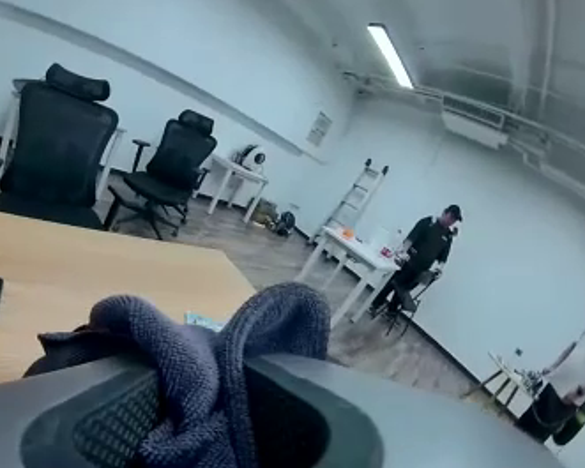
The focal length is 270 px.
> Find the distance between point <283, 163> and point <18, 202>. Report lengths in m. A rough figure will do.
Straight line: 4.09 metres.
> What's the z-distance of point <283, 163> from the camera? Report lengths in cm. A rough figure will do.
The camera is 458 centimetres from point <283, 163>.
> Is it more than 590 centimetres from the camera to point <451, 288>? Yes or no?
No
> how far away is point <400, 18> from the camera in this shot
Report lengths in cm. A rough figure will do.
Roughly 280 centimetres from the viewpoint.
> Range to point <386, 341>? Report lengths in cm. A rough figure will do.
Its depth is about 305 centimetres.
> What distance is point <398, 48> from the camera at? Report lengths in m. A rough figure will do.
Roughly 3.39 metres.
